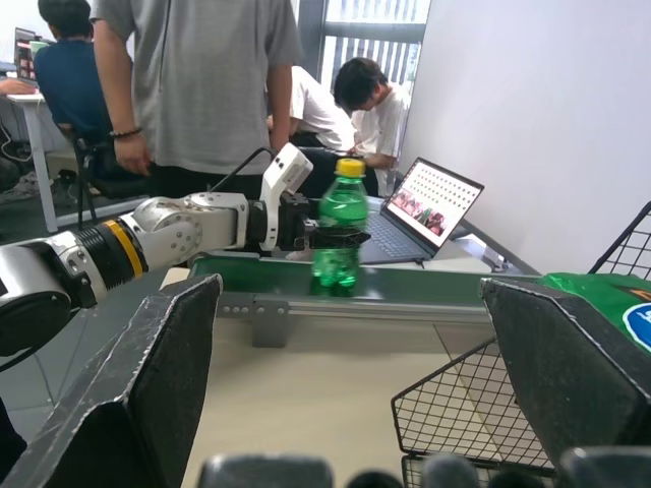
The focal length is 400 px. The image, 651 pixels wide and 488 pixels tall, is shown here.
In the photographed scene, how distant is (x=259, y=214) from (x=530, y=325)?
380 mm

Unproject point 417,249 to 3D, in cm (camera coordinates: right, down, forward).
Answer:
(24.3, 1.4, 100.1)

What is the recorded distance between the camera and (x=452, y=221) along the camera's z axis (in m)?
1.00

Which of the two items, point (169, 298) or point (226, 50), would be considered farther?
point (226, 50)

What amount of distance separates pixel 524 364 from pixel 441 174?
1050 mm

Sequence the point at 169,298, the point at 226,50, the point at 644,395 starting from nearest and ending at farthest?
the point at 644,395 < the point at 169,298 < the point at 226,50

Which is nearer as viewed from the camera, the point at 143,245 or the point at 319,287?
the point at 143,245

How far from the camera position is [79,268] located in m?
0.33

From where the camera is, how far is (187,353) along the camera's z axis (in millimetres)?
76

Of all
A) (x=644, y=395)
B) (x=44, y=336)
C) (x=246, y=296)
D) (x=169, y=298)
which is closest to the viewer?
(x=644, y=395)

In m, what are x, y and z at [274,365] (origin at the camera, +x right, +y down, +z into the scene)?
(-0.048, 0.128, 0.421)

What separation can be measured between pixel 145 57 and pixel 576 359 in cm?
107.9

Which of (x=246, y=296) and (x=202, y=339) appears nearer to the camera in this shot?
(x=202, y=339)

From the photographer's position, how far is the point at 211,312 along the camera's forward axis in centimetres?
9.4

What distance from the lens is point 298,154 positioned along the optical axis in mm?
428

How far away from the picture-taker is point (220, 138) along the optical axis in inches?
38.30

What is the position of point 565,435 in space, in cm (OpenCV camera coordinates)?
(4.4, 3.4, 7.1)

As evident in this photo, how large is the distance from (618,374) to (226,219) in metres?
0.39

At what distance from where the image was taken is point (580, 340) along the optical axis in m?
0.07

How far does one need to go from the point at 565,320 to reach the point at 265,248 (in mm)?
397

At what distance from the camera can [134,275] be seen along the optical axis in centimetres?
36.6

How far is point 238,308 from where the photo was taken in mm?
465

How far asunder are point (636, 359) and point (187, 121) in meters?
1.02
